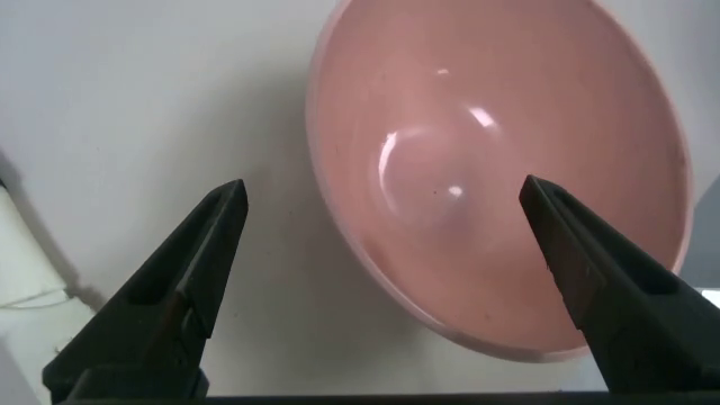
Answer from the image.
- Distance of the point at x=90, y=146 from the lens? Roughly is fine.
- 6 inches.
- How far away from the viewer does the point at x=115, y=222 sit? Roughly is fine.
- 6 inches.
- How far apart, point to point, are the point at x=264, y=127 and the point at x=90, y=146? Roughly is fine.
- 3 inches.
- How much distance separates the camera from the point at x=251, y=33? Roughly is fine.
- 8 inches.
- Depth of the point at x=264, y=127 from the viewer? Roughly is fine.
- 7 inches.
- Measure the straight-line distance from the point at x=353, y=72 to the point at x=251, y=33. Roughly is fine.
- 3 inches.
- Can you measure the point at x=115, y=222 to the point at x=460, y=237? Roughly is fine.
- 6 inches.
